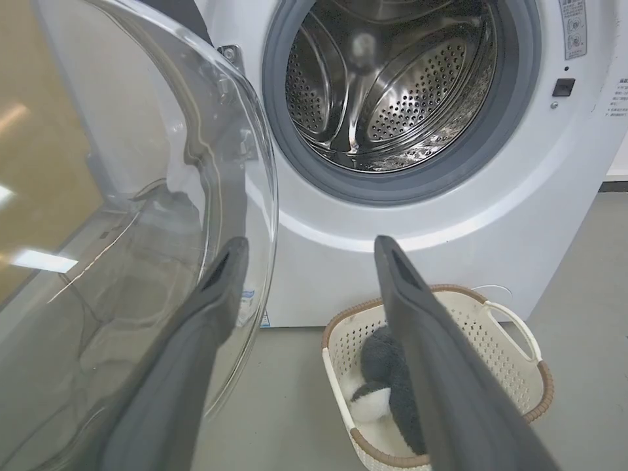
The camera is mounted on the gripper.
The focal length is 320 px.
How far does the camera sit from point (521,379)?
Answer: Roughly 47.3 cm.
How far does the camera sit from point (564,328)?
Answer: Roughly 65.9 cm.
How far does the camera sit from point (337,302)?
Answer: Roughly 61.5 cm.
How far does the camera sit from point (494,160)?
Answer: Roughly 44.9 cm.
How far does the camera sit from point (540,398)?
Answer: Roughly 41.7 cm.
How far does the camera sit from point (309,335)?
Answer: Roughly 69.1 cm.
